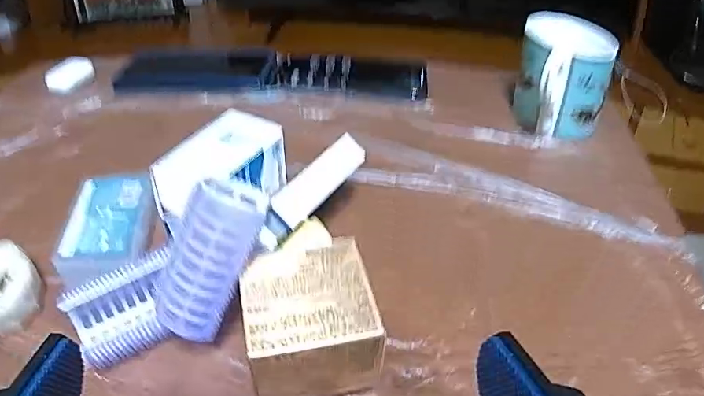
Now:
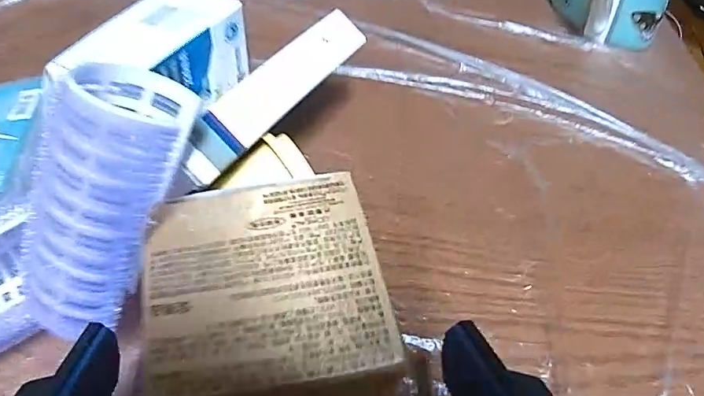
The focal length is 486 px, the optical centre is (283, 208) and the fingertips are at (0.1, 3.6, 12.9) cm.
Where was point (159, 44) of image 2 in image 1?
[232, 158]
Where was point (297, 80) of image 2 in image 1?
[323, 185]
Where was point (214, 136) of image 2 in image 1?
[274, 219]
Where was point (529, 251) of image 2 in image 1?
[478, 291]
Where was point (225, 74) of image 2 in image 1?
[271, 177]
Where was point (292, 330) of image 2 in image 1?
[324, 318]
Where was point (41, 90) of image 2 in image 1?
[143, 183]
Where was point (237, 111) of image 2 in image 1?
[285, 204]
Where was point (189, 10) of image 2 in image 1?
[249, 135]
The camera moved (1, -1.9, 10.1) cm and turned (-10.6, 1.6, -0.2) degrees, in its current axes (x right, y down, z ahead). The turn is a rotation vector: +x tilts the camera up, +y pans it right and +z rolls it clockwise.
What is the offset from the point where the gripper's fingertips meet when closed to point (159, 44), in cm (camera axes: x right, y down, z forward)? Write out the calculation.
In image 1: (232, 158)
Lens distortion: too large to triangulate
Estimated depth ≈ 18.1 cm
Right of the camera ≈ -4.9 cm
Down from the camera ≈ -6.5 cm
From the fingertips = (right, down, depth) − fingertips = (-4.9, -6.5, 18.1) − (0.1, 3.6, 12.9) = (-5.0, -10.1, 5.2) cm
Between the fingers? no
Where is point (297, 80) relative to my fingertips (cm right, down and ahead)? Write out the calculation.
In image 1: (323, 185)
Lens distortion: too large to triangulate
Estimated depth ≈ 16.7 cm
Right of the camera = (x − centre x) × depth ÷ focal length = (297 − 283) × 16.7 ÷ 486 = 0.5 cm
Down from the camera = (y − centre y) × depth ÷ focal length = (80 − 208) × 16.7 ÷ 486 = -4.4 cm
From the fingertips = (right, down, depth) − fingertips = (0.5, -4.4, 16.7) − (0.1, 3.6, 12.9) = (0.4, -8.0, 3.8) cm
Between the fingers? no
